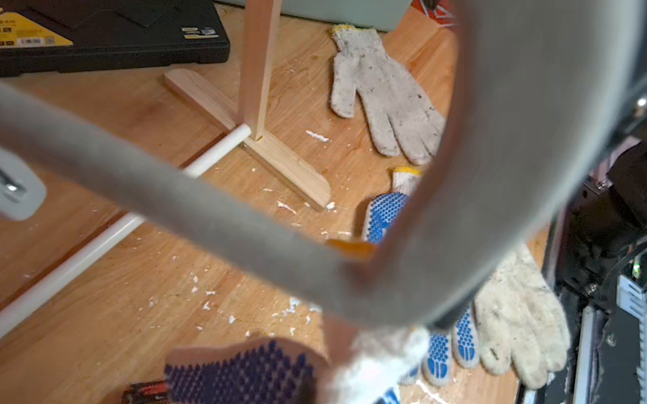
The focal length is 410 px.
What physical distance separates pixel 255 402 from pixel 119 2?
483 millimetres

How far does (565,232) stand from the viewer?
0.499m

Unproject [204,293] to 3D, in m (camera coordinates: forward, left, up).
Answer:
(0.350, 0.099, -0.070)

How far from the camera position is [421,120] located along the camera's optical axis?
529 millimetres

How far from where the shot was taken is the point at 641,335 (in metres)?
0.458

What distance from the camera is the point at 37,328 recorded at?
1.001 feet

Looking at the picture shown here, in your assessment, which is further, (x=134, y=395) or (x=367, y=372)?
(x=134, y=395)

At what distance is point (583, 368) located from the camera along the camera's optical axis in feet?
1.366

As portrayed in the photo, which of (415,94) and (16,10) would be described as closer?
(16,10)

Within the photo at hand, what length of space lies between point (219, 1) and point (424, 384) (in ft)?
1.637

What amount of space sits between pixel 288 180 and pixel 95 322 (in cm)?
20.1

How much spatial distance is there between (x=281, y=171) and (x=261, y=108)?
0.065 metres

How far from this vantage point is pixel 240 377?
0.421ft

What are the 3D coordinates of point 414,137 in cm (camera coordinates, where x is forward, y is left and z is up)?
(51.0, -11.6, 7.8)

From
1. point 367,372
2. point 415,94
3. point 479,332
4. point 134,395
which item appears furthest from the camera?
point 415,94

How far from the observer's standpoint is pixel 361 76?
21.37 inches

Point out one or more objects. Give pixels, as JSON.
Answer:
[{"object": "grey hanger", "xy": [97, 167]}]

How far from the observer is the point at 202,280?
1.166 ft
